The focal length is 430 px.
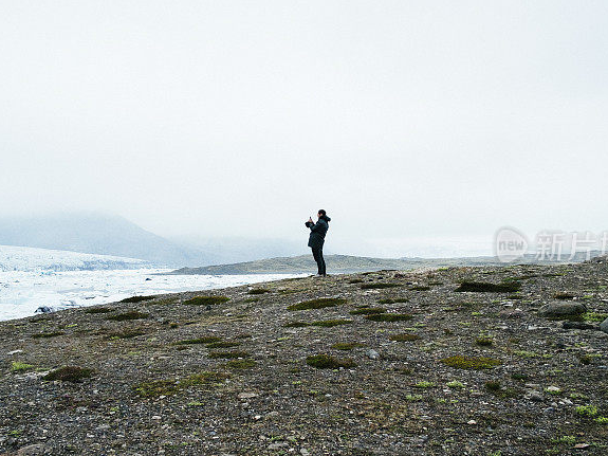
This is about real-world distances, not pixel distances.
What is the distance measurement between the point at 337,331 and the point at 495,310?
708 cm

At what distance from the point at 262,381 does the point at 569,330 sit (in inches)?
423

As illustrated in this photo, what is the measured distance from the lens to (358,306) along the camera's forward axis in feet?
71.7

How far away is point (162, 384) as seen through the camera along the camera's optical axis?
11407mm

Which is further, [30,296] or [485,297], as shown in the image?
[30,296]

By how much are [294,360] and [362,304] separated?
31.5 ft

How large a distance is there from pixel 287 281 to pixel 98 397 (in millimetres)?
24319

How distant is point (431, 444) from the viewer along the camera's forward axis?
300 inches

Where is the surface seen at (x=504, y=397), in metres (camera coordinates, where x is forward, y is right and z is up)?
(9.64, 4.66, -3.95)

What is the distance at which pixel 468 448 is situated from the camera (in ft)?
24.5

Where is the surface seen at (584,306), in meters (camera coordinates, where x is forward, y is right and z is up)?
(16.65, 11.13, -3.16)

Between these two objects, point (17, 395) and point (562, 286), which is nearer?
point (17, 395)

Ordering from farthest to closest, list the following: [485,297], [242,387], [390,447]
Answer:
[485,297], [242,387], [390,447]

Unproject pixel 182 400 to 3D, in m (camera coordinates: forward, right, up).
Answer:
(10.18, -2.95, -4.22)

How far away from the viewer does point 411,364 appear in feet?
40.6

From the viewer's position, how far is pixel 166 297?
3084 cm

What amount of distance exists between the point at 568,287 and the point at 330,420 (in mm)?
17839

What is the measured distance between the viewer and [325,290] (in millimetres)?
27935

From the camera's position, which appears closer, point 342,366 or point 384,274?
point 342,366

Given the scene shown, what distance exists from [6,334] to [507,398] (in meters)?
23.0

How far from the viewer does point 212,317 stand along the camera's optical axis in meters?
22.7

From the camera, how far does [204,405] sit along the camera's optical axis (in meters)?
9.80

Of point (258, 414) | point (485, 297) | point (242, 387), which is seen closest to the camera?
point (258, 414)
